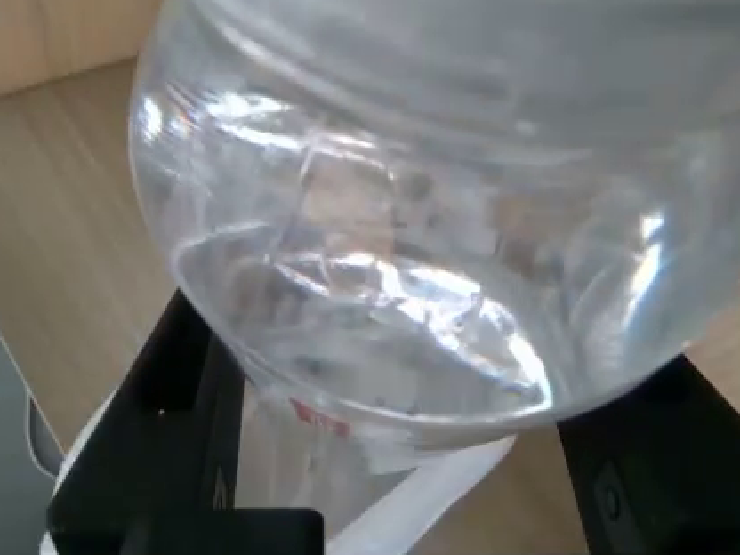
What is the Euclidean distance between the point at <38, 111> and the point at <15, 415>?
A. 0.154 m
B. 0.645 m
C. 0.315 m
B

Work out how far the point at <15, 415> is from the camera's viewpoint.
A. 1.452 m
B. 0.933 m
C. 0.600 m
B

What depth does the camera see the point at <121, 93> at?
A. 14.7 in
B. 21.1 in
B

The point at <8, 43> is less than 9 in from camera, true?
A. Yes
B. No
B

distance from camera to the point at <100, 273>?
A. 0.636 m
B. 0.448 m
B

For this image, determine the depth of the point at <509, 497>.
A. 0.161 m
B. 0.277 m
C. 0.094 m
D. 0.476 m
D

